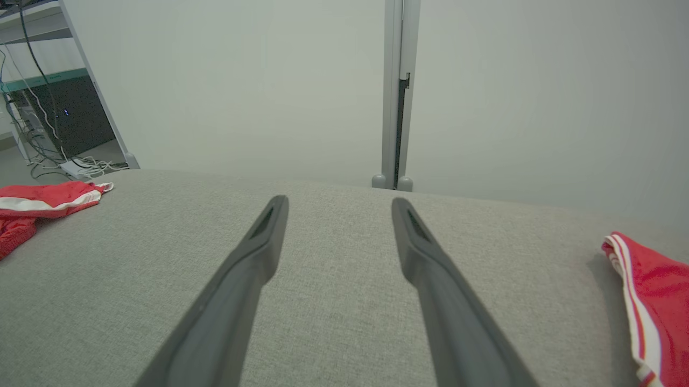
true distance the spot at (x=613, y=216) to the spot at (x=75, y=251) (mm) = 714
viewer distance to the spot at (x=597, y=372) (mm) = 176
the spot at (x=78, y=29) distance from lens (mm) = 763
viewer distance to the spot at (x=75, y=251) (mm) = 317
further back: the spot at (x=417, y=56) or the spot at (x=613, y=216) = spot at (x=417, y=56)
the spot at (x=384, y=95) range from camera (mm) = 604
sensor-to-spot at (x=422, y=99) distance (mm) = 583
